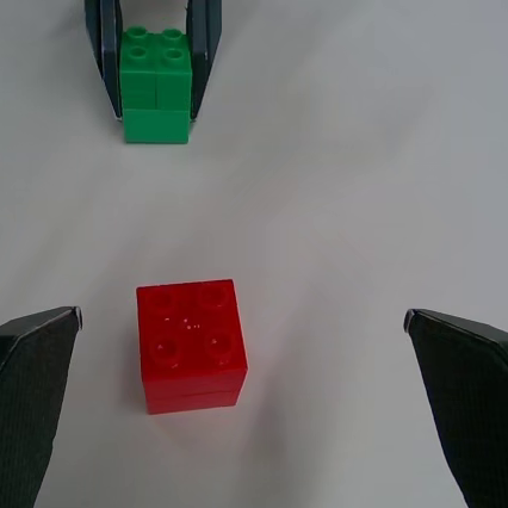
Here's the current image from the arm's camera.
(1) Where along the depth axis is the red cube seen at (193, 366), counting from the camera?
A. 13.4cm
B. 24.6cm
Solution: A.
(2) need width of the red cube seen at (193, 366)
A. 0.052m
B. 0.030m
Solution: B.
